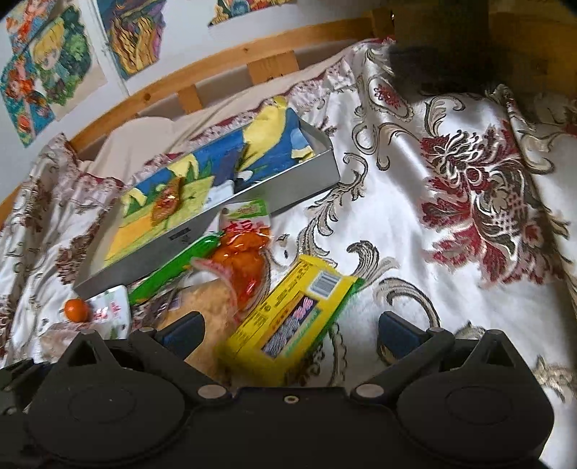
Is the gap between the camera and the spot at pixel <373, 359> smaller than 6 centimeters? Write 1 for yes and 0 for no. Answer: 0
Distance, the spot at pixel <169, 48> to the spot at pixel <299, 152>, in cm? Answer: approximately 56.4 centimeters
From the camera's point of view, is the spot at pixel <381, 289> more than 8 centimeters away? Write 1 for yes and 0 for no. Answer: 1
